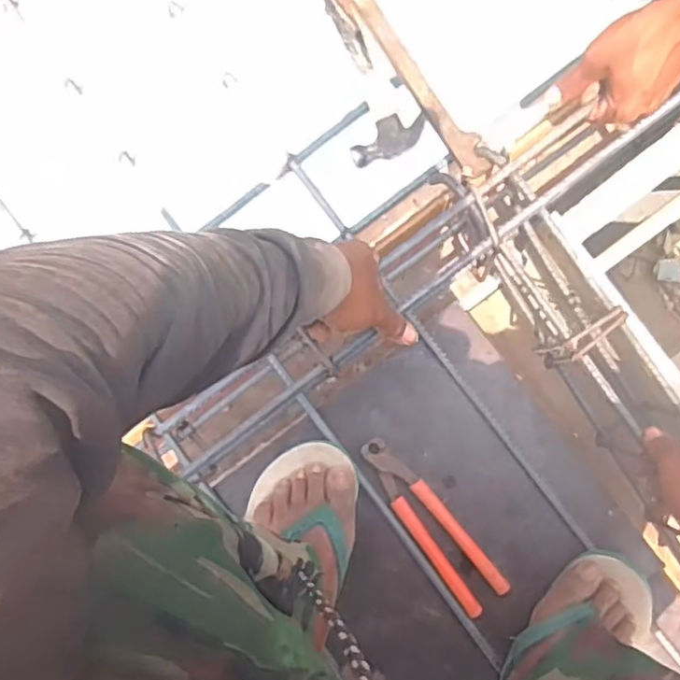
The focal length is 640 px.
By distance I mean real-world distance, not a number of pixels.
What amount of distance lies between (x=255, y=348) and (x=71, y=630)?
207 millimetres

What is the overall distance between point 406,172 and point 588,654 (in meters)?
0.555

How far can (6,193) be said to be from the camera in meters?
0.785

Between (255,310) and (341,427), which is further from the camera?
(341,427)

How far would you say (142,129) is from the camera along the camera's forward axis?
78.2 cm

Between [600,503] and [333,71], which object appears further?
[333,71]

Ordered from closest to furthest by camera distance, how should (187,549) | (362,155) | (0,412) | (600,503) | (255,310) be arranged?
(0,412) < (187,549) < (255,310) < (600,503) < (362,155)

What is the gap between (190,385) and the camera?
0.335 meters

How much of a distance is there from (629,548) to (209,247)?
562mm

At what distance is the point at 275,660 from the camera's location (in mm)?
323

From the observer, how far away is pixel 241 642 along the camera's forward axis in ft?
0.997

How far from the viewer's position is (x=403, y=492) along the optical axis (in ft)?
2.265

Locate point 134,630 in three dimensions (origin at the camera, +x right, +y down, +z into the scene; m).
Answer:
(-0.083, 0.119, 0.257)

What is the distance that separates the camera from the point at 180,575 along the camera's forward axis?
29.0 cm

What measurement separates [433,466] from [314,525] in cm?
14.8

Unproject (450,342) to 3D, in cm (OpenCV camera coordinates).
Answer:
(12.6, 0.6, 70.5)

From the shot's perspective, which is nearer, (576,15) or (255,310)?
(255,310)

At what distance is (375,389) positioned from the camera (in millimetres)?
719

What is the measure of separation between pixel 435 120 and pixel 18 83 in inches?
19.50

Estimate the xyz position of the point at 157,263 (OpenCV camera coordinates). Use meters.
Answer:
(-0.085, -0.034, 0.321)

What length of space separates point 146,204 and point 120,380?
1.736ft

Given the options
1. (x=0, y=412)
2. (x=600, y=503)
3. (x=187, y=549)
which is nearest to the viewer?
(x=0, y=412)

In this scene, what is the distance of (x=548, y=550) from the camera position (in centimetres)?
67.1
